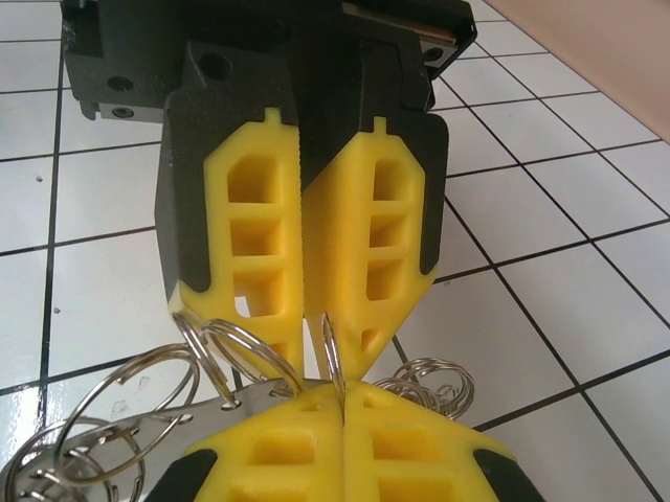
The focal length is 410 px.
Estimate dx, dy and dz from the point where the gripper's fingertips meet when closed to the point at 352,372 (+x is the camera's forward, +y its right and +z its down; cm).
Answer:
(0.8, 0.2, -0.6)

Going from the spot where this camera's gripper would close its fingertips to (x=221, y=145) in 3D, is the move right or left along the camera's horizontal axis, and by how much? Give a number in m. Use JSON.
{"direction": "left", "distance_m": 0.024}

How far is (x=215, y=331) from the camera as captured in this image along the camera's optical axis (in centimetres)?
8.3

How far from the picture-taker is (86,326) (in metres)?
0.25

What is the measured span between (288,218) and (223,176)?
0.62 inches

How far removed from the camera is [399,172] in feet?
0.34

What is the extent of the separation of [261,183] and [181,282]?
0.03m

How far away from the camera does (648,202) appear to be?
384 millimetres

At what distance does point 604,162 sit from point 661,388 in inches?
9.60

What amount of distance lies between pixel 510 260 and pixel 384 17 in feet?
0.83

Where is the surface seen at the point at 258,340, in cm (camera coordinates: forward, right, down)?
(8.5, -1.6, 1.8)

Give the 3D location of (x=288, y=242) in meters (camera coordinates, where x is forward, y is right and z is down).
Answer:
(0.088, -0.010, -0.003)

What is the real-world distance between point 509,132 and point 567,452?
316 millimetres

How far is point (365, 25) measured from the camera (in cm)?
9.7

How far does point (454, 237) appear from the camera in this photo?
0.33m

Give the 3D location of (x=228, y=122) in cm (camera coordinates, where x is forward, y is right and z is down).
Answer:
(8.1, -2.1, -2.6)

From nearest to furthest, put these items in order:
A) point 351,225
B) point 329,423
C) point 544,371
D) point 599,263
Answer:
point 329,423 → point 351,225 → point 544,371 → point 599,263

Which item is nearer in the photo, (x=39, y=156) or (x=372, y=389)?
(x=372, y=389)

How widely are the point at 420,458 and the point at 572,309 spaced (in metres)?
0.27

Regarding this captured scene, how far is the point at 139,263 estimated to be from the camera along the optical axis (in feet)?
0.91

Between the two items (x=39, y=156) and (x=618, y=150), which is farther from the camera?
(x=618, y=150)

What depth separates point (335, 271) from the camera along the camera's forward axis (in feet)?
0.35

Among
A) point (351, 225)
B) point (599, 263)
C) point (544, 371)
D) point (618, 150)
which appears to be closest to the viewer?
point (351, 225)

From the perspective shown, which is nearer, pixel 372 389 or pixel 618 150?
pixel 372 389

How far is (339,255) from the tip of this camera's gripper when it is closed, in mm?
36

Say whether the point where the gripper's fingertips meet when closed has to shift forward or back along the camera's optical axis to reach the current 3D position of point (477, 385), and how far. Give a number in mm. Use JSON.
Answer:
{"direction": "forward", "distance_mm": 159}

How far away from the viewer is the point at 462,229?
33.4 cm
